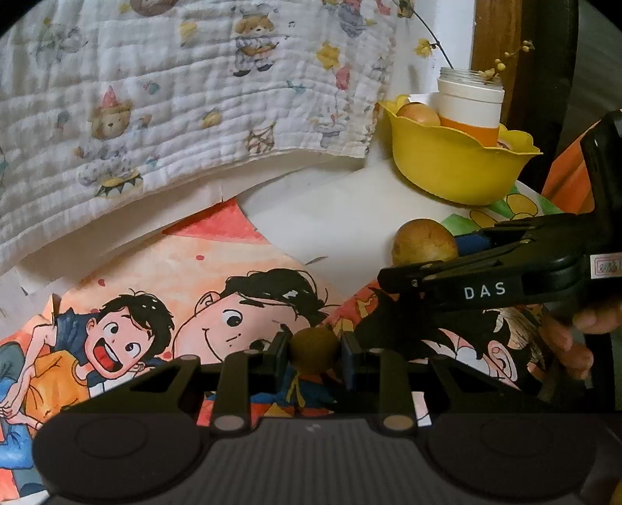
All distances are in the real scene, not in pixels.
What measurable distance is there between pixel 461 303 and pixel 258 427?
11.4cm

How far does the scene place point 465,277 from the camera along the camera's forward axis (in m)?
0.123

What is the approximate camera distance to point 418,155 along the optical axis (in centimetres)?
29.1

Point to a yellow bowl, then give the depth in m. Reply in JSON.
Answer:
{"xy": [455, 167], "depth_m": 0.268}

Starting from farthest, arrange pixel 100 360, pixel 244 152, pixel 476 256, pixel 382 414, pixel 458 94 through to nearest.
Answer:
pixel 458 94
pixel 244 152
pixel 100 360
pixel 476 256
pixel 382 414

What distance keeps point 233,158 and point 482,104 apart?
0.876 feet

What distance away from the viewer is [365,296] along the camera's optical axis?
21.1 centimetres

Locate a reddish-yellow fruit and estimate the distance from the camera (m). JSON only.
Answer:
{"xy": [418, 115], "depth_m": 0.281}

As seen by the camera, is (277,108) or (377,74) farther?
(377,74)

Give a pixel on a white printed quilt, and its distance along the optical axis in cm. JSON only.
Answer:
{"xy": [174, 97], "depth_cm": 15.8}

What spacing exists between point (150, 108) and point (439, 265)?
0.691 ft

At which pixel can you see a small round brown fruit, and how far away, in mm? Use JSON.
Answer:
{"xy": [313, 349], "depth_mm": 146}

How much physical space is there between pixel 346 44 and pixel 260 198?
0.607ft

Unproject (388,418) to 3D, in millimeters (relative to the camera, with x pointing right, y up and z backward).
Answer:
(18, -36, -60)

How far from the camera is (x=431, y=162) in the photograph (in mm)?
283

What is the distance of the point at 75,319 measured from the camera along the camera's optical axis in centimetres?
17.8

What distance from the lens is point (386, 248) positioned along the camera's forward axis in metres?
0.258

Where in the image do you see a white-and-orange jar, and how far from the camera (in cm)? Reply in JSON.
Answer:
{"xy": [470, 105], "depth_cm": 24.4}

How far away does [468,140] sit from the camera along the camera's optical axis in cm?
23.0

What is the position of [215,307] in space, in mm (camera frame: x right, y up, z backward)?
(-74, -29, -205)

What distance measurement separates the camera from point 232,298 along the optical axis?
211 millimetres

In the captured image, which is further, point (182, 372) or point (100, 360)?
point (100, 360)
